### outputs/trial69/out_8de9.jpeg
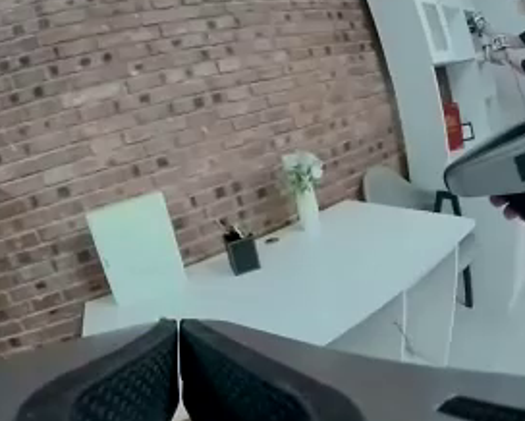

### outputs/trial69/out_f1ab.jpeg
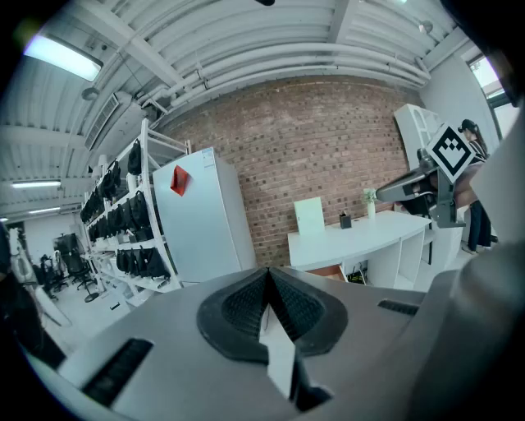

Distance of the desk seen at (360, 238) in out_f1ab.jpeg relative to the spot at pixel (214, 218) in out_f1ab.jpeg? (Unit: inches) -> 41.6 inches
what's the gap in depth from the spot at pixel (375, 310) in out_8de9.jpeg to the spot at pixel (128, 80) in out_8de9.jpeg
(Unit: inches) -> 7.2 inches
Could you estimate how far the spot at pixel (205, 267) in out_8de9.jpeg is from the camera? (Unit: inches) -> 41.5 inches
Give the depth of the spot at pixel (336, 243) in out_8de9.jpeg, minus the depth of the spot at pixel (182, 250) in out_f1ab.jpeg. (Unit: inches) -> 12.2 inches
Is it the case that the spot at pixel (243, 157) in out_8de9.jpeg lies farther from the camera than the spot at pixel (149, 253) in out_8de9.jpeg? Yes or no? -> Yes
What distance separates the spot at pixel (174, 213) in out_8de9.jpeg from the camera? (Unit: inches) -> 40.6 inches
